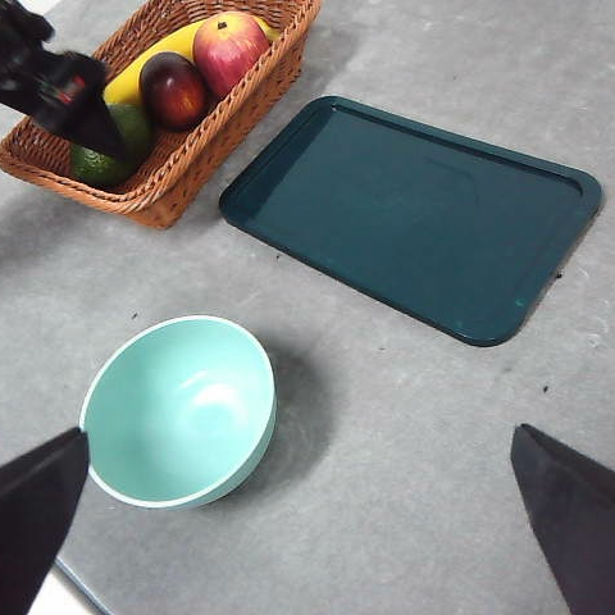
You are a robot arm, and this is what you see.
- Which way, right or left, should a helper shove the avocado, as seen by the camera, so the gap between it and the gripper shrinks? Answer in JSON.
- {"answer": "right"}
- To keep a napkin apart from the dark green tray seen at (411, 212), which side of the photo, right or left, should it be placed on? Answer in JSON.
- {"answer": "left"}
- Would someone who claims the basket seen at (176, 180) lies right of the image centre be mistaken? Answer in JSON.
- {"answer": "yes"}
